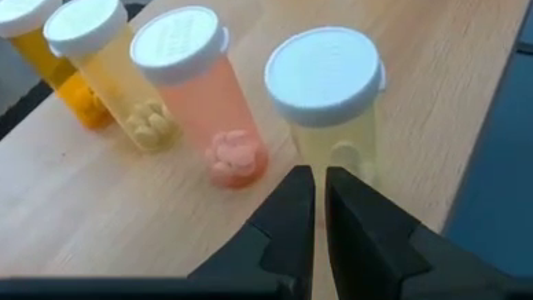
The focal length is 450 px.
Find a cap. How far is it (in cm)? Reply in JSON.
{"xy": [19, 13], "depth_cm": 15.8}
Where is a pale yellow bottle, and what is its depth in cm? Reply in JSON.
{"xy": [324, 69], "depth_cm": 10.0}
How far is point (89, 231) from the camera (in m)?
0.163
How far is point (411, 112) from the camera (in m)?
0.164
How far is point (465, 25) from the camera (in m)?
0.187
